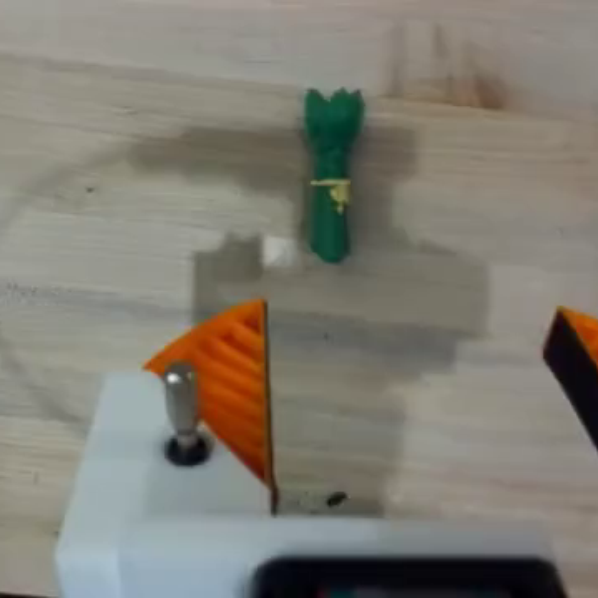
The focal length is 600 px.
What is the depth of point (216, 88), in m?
0.367
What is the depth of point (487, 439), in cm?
40.8
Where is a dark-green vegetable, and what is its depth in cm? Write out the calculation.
Position in the image: (329, 173)
Endpoints: (333, 92), (333, 263)
Size in the image = 263 - 92 = 171 px
Actual size ≈ 10.0 cm
Depth = focal length · actual size / size in the image = 600 · 10.0 / 171 = 35.1 cm
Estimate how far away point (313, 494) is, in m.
0.413
